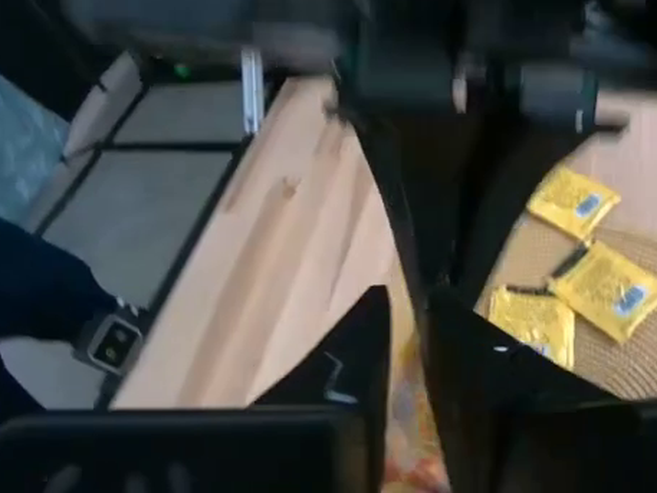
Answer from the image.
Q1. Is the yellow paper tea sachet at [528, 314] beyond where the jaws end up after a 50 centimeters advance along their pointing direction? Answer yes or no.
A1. no

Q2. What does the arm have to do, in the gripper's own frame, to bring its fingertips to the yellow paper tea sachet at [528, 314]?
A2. right by 0.120 meters, down by 0.141 meters and forward by 0.236 meters

